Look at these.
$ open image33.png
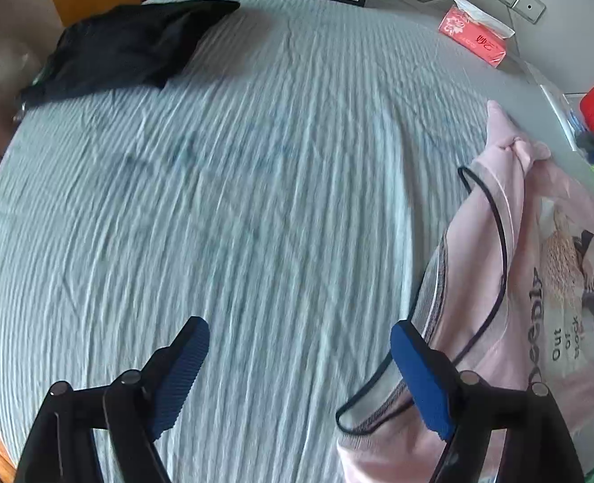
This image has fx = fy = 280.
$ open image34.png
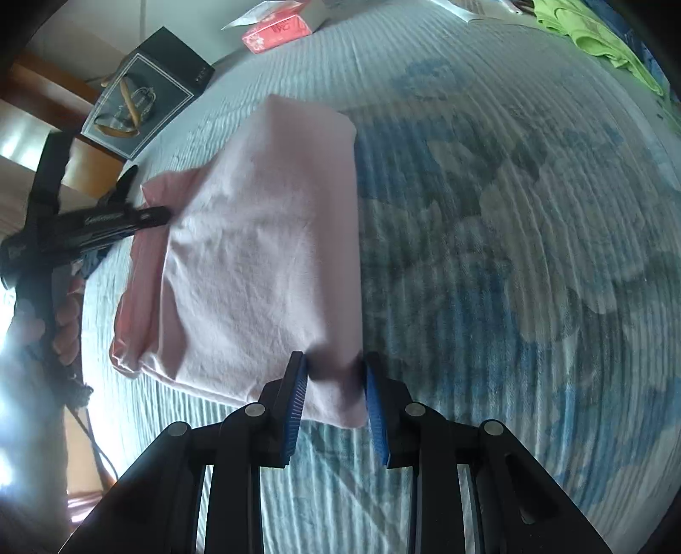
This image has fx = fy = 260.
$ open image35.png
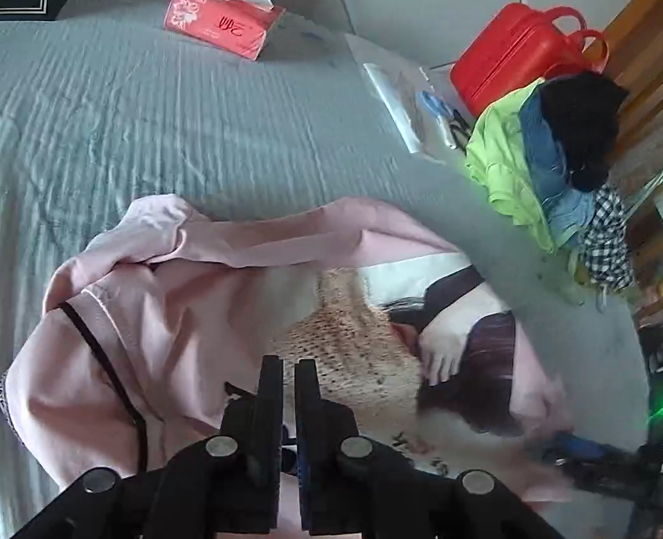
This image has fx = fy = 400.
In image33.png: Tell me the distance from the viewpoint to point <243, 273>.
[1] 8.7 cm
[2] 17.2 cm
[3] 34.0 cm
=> [2] 17.2 cm
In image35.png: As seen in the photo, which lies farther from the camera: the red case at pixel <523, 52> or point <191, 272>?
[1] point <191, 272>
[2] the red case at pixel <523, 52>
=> [2] the red case at pixel <523, 52>
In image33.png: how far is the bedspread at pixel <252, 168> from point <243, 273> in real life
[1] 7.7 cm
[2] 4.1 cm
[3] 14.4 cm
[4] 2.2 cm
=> [1] 7.7 cm
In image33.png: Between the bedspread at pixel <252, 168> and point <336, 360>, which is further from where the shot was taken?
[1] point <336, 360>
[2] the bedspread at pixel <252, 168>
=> [2] the bedspread at pixel <252, 168>
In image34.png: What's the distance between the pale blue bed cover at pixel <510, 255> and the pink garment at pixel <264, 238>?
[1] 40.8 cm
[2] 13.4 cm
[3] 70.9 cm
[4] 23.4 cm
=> [2] 13.4 cm
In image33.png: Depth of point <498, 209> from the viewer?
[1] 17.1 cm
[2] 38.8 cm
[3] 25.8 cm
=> [1] 17.1 cm
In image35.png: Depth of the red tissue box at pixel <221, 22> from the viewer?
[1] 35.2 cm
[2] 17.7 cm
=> [1] 35.2 cm
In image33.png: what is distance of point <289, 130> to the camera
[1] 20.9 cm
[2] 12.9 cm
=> [1] 20.9 cm
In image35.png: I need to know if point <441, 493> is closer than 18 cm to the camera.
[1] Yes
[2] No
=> [1] Yes
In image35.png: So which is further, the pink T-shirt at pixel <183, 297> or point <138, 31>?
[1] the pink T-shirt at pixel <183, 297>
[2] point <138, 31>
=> [2] point <138, 31>
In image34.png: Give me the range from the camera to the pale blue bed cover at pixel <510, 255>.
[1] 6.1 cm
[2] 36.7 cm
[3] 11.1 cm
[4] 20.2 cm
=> [3] 11.1 cm
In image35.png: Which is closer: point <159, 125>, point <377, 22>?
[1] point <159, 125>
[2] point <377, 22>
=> [1] point <159, 125>
